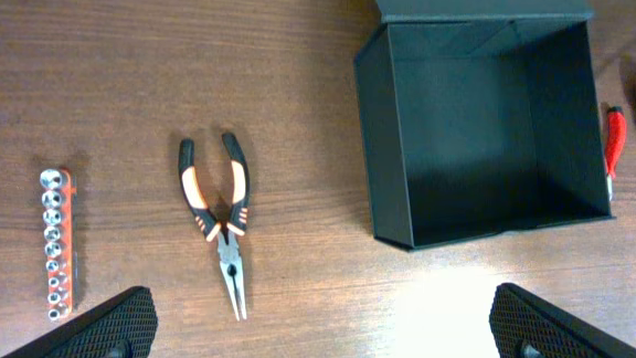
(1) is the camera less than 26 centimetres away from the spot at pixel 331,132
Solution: no
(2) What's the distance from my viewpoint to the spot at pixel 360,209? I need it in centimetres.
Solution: About 35.2 centimetres.
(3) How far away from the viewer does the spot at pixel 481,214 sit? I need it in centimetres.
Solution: That's 37.3 centimetres.
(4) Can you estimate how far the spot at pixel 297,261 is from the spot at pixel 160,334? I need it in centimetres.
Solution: Roughly 13.4 centimetres in a straight line.
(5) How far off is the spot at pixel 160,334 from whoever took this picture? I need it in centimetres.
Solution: Roughly 31.4 centimetres.
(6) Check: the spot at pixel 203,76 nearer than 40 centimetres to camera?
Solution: yes
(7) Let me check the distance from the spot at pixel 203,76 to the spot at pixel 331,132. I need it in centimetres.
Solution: Close to 12.9 centimetres.
